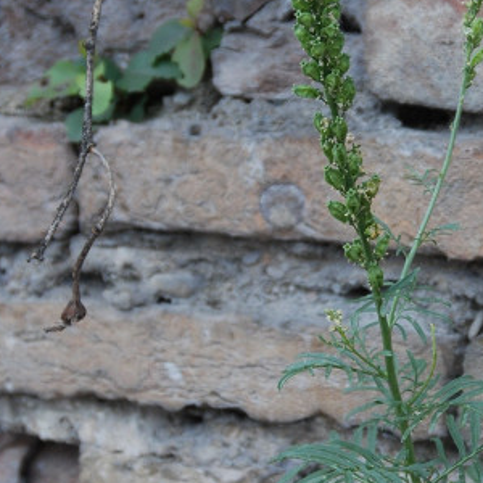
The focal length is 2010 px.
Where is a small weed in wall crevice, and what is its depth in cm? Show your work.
Location: (140, 71)
Edges: (28, 103), (221, 29)
Size in pixels = √((221 - 28)² + (103 - 29)²) = 207 px
Real size ≈ 11.2 cm
Depth = focal length × real size / size in pixels = 2010 × 11.2 / 207 = 108.8 cm
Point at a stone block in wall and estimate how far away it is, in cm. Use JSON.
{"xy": [290, 187], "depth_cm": 103.4}
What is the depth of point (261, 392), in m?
1.047
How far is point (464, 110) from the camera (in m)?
0.999
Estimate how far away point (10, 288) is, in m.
1.113
